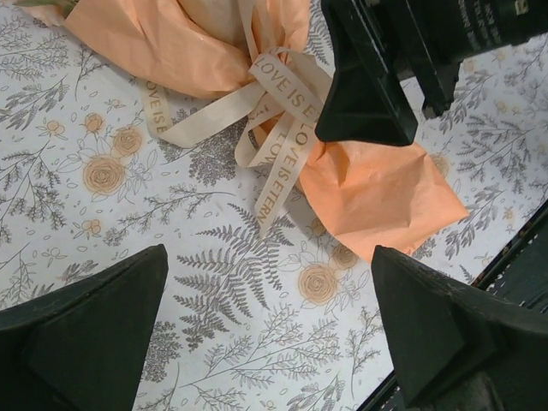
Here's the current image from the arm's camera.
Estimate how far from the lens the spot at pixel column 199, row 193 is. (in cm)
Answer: ~37.0 cm
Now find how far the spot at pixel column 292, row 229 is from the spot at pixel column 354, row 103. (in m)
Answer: ~0.169 m
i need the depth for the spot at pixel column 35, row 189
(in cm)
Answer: ~35.0 cm
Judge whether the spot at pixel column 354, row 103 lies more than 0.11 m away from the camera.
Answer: yes
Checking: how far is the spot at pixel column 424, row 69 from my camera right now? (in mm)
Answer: ~195 mm
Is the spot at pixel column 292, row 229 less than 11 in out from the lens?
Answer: no
